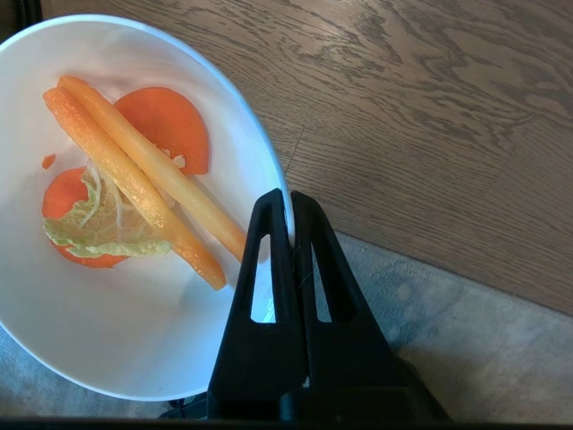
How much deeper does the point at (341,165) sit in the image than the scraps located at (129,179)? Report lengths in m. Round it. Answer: The gap is 0.47 m.
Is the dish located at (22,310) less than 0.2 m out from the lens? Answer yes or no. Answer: Yes.
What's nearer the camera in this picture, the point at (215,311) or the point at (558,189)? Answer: the point at (215,311)
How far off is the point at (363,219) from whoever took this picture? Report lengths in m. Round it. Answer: It's 0.63 m away.
